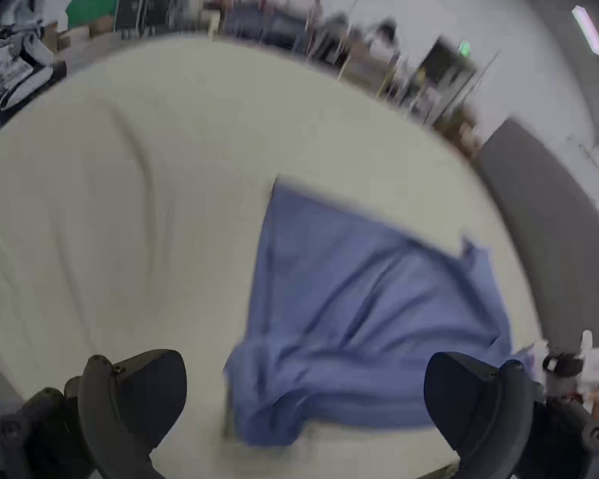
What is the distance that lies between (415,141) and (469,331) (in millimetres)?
851

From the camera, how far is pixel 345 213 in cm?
37.0

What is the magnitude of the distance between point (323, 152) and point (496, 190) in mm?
1165

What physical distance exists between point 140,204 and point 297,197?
232 mm

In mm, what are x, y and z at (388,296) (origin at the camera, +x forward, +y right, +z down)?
(312, 135, 86)

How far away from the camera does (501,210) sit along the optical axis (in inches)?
33.43

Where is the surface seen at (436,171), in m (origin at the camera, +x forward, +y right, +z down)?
(0.737, 0.535, -0.276)

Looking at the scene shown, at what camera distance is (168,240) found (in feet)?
0.767

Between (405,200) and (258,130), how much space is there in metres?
0.367

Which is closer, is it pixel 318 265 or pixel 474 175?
pixel 318 265

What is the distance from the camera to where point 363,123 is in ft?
2.269

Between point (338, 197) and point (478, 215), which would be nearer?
point (338, 197)

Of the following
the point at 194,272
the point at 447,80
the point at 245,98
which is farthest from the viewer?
the point at 447,80

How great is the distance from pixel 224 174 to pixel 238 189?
3.8 cm

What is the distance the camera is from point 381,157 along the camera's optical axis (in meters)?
0.566

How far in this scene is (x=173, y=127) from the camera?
34.1cm

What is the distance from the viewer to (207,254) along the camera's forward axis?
0.244 m

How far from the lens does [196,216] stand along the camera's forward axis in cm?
26.4

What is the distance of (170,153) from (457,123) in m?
6.582

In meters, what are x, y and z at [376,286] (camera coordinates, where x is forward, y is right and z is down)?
(0.316, 0.117, 0.070)

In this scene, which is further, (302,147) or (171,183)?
(302,147)

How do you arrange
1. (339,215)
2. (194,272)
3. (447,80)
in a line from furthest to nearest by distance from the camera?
(447,80), (339,215), (194,272)

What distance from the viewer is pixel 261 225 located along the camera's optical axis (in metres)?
0.293
